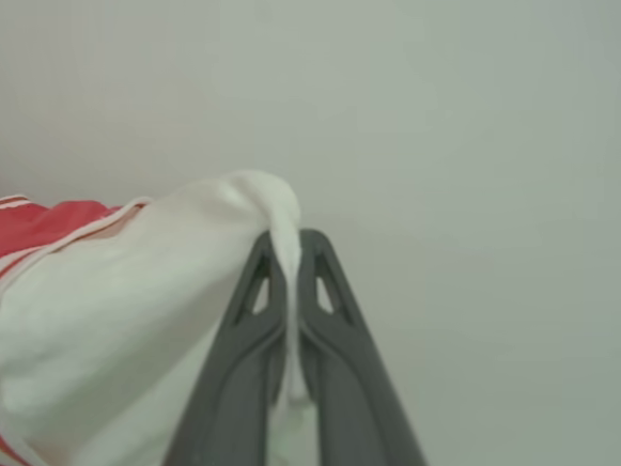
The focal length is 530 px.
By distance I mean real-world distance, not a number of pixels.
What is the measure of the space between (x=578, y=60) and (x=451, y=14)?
0.062m

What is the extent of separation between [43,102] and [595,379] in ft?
1.142

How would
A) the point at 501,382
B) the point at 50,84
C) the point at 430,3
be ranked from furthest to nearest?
1. the point at 501,382
2. the point at 50,84
3. the point at 430,3

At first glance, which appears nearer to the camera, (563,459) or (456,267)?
(456,267)

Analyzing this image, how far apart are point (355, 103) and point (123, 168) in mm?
130

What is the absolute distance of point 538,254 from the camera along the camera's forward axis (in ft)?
0.920

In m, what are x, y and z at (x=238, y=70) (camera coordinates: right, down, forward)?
(-0.036, -0.080, 0.252)

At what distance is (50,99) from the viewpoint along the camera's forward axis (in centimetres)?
26.5

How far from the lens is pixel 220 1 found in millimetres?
240

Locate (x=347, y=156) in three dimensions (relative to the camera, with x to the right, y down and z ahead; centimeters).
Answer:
(1.9, -3.9, 26.6)

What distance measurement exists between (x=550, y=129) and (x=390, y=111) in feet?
0.253

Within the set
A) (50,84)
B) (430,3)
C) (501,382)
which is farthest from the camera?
(501,382)

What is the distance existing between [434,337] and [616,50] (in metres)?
0.173

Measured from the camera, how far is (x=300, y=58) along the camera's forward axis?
248mm

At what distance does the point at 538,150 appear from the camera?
0.844 feet

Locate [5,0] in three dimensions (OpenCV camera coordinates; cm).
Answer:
(-15.2, -11.6, 24.6)

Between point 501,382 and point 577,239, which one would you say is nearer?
point 577,239

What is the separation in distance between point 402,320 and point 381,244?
50 mm

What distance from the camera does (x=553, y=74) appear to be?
0.241m

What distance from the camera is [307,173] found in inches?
10.70

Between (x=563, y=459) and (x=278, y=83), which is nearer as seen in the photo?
(x=278, y=83)

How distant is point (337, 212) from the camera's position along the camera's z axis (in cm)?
27.9

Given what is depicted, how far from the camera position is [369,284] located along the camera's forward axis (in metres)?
0.296
